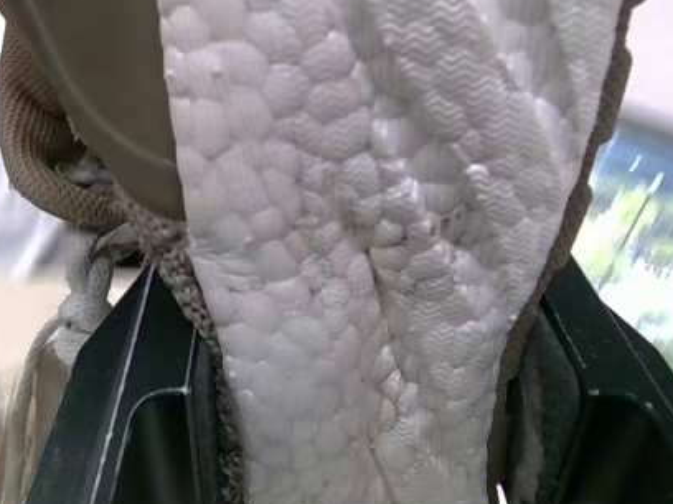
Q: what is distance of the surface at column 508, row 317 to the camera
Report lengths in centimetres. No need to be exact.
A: About 7 centimetres.
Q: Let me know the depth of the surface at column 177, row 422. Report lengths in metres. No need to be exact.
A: About 0.06 metres.
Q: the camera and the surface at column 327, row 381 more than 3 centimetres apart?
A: Yes.
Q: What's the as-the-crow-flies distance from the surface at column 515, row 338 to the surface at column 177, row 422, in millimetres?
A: About 35 millimetres.
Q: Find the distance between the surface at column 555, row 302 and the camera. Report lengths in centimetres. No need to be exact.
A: About 7 centimetres.
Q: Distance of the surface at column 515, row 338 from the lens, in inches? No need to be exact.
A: About 3 inches.
